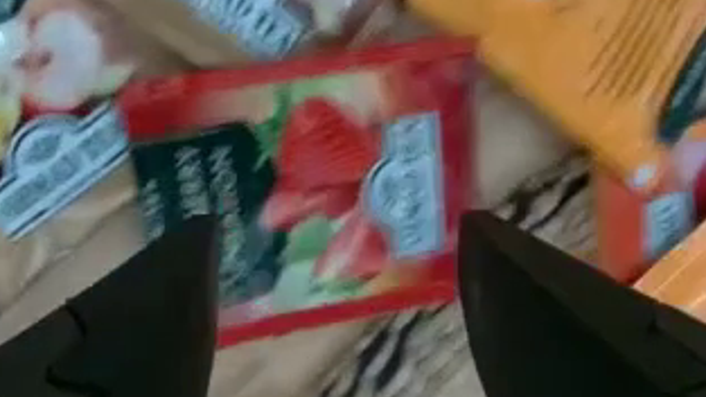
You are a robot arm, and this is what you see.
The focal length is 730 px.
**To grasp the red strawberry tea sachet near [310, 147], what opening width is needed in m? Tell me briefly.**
The breadth of the red strawberry tea sachet near [310, 147] is about 0.074 metres.

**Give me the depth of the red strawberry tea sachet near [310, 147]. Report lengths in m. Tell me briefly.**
The red strawberry tea sachet near [310, 147] has a depth from the camera of 0.158 metres.

